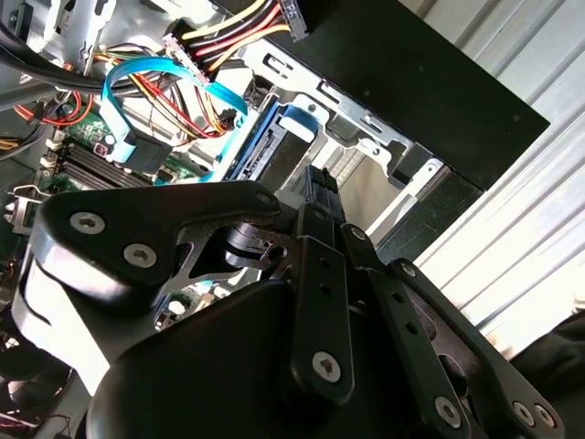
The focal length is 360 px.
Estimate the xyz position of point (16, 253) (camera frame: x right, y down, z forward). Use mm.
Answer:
(-301, 39, 392)

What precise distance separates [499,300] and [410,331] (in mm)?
387

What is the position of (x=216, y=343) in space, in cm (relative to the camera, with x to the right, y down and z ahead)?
(-1.4, 2.3, 6.7)

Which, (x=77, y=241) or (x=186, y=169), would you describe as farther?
(x=186, y=169)

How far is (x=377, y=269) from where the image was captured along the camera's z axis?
0.115 metres

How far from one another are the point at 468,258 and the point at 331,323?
1.171 ft

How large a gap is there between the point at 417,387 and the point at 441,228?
0.361 feet

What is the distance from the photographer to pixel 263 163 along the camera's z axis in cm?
17.9

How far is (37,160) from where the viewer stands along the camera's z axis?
1.142 feet

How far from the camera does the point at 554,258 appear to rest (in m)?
0.376

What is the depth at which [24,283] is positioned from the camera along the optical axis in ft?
0.256

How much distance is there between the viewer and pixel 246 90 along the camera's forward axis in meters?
0.272

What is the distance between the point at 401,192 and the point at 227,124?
0.165 meters

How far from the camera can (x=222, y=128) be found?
0.272 m

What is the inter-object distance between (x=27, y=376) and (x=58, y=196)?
0.355 metres

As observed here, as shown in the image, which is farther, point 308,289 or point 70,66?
point 70,66

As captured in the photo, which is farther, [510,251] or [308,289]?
[510,251]

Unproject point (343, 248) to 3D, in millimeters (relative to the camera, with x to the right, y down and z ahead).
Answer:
(17, 10, 121)

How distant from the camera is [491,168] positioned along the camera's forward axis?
15.1 cm

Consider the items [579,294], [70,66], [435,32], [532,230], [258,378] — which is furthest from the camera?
[579,294]

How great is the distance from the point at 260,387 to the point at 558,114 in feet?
1.175

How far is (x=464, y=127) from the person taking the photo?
0.472 feet

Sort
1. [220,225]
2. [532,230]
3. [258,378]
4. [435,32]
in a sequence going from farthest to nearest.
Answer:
[532,230] > [435,32] > [220,225] > [258,378]
